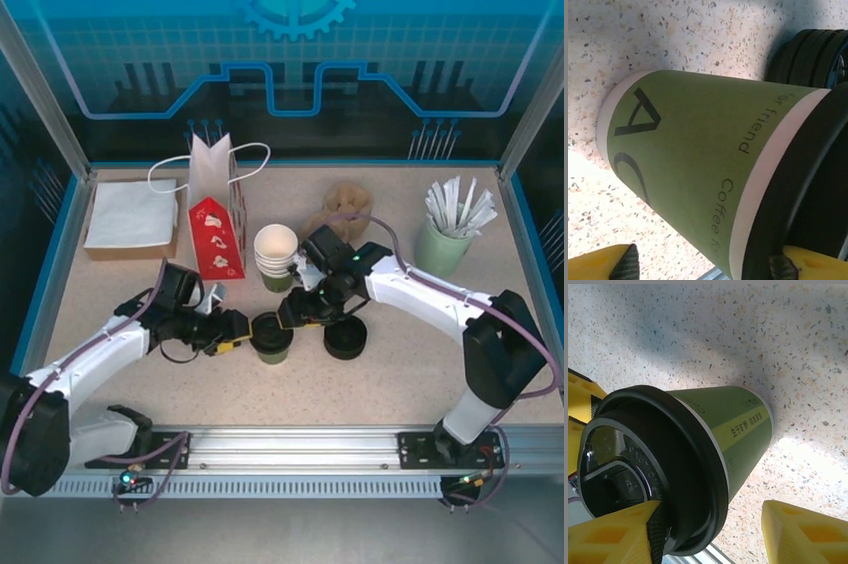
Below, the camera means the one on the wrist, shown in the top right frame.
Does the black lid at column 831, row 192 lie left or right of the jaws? right
